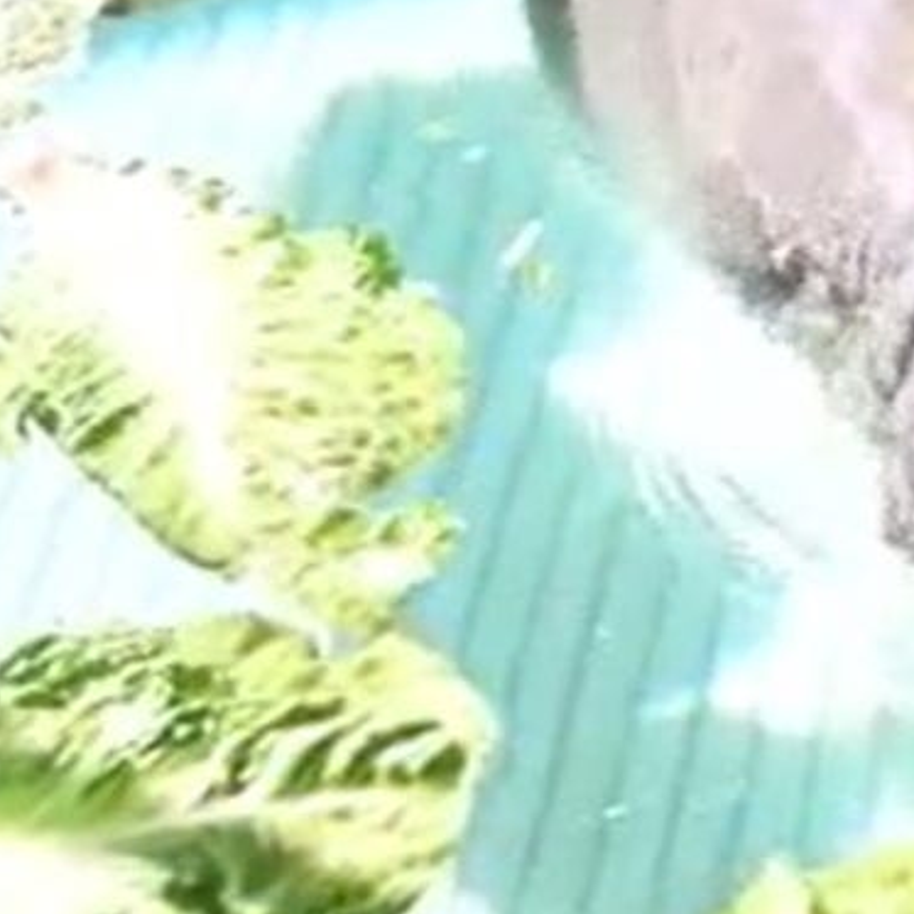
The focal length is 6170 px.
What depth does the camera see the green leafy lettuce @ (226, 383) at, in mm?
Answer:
2314 millimeters.
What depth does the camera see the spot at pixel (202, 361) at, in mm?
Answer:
2333 millimeters.
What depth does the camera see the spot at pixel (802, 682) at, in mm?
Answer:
2441 millimeters.
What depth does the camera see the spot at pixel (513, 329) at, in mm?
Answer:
2628 millimeters.
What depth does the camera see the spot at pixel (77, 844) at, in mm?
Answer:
2103 millimeters.
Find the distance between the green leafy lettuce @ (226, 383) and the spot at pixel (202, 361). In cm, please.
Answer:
2.4 centimeters.
